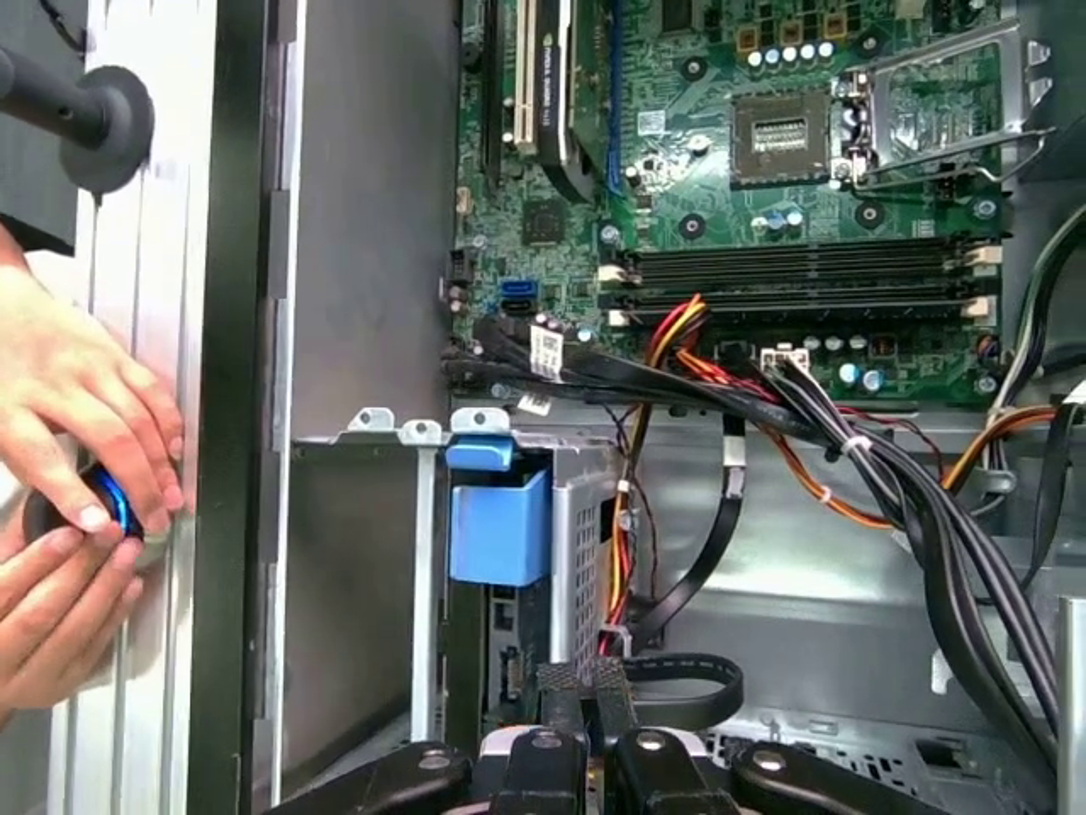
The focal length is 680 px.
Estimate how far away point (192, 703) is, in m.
0.191
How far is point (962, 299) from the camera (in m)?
0.252
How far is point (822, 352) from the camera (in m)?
0.287
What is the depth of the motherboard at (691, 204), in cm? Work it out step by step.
Actual span: about 24.3 cm
Edge pixels: (455, 204), (1007, 204)
Span in the image = 1007 - 455 = 552 px
Distance = focal length * actual span / span in the image = 680 * 24.3 / 552 = 29.9 cm
